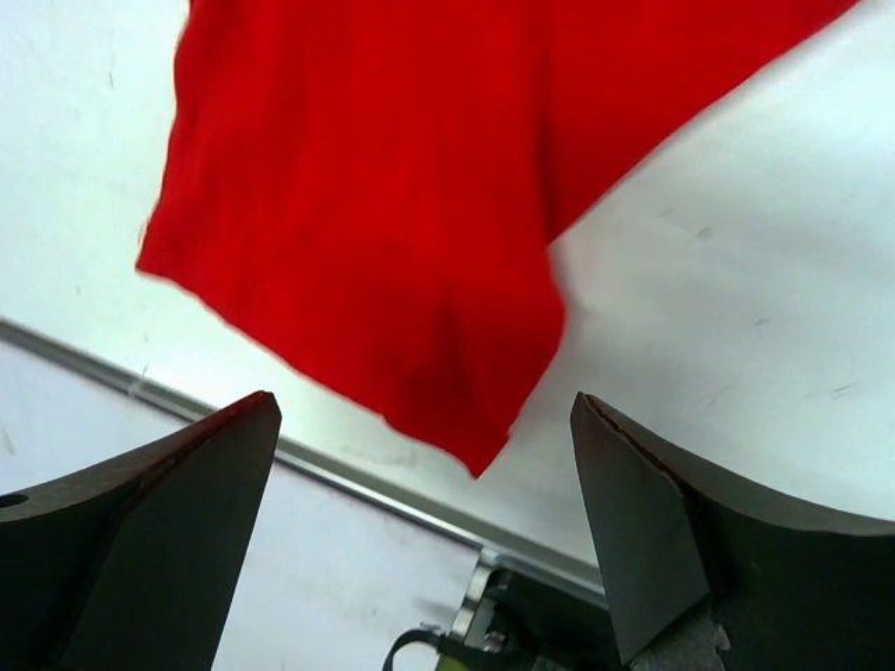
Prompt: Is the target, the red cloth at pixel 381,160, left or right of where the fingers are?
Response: I'd say left.

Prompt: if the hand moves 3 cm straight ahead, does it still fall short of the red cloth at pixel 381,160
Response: yep

